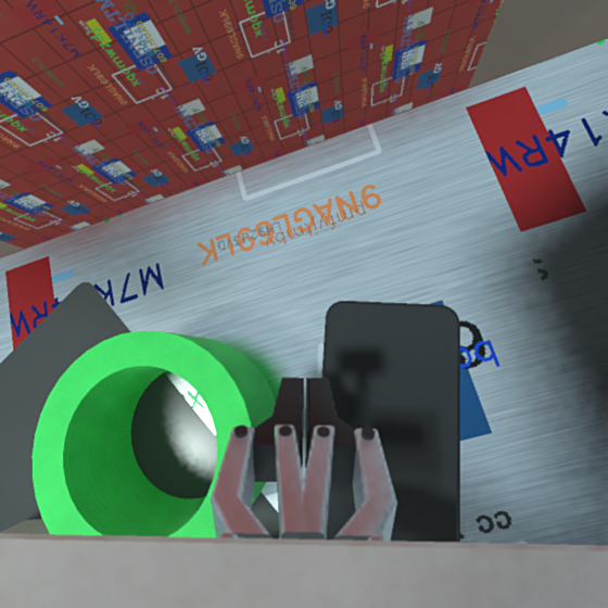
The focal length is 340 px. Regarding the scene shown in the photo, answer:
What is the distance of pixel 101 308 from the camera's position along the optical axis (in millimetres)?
220

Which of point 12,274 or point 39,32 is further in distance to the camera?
point 39,32

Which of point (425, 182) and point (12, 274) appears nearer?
point (425, 182)

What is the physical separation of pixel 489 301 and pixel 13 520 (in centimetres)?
31.1

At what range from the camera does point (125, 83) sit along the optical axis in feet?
1.51

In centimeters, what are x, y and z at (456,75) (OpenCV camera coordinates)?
(28.1, -42.2, 61.9)

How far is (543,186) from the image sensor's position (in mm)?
189

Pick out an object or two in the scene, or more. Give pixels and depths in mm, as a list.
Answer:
- phone (407, 405): 174 mm

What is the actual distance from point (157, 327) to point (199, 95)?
45.2 centimetres

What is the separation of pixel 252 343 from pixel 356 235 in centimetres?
9.0

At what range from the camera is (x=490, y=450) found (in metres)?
0.17

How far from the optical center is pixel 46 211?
666 mm

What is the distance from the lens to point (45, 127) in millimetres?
492

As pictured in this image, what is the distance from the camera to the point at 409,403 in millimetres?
174

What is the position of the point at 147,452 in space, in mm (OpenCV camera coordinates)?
(-93, 88, 200)

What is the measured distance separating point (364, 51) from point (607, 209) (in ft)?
1.58

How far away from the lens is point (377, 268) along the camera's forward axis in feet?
0.64

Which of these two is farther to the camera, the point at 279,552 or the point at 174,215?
the point at 174,215
